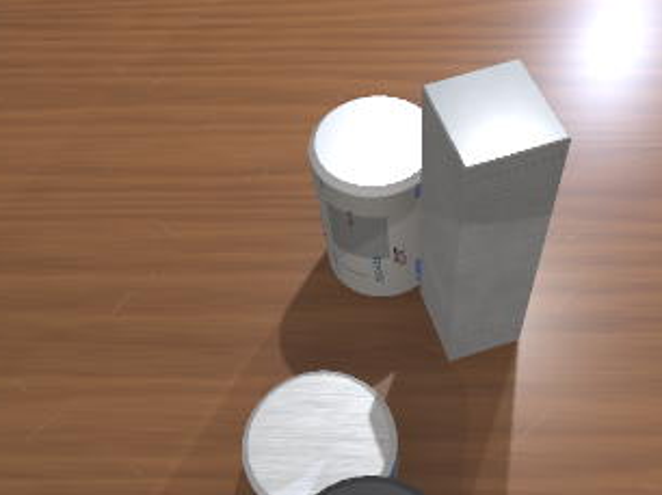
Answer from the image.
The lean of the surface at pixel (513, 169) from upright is 0 deg.
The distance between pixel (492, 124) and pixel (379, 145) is 10.0 centimetres.
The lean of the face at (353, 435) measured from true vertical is 90 deg.
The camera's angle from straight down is 36 deg.
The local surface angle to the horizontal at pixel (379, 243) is 90 deg.
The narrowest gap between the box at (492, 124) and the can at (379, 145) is 0.5 centimetres.
